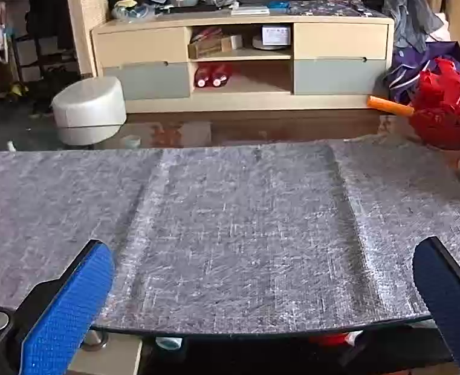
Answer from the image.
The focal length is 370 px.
depth of the red basket at column 457, row 106
Approx. 0.56 meters
I need the actual distance from point column 208, row 21 to the red basket at column 457, row 106, not the on-screen one.
Approx. 1.31 meters
Quick one: depth of point column 383, row 37?
Approx. 1.53 meters
Distance from camera: which is greater, point column 152, row 373 or point column 208, row 21?
Point column 208, row 21
What is the distance between the camera and point column 384, row 75?
Approx. 1.63 meters
